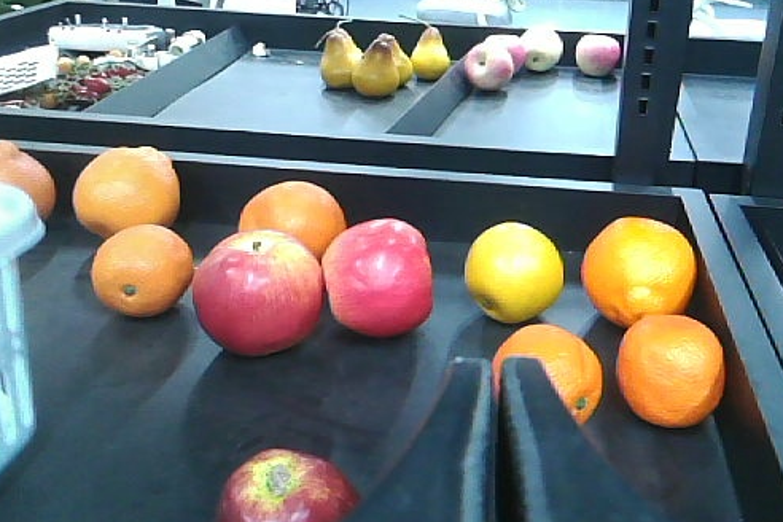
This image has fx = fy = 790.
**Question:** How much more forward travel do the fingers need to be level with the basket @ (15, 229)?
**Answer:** 0.306 m

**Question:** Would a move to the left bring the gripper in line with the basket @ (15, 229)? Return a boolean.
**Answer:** true

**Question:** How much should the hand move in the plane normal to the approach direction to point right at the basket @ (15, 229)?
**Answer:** left: 0.261 m / down: 0.090 m

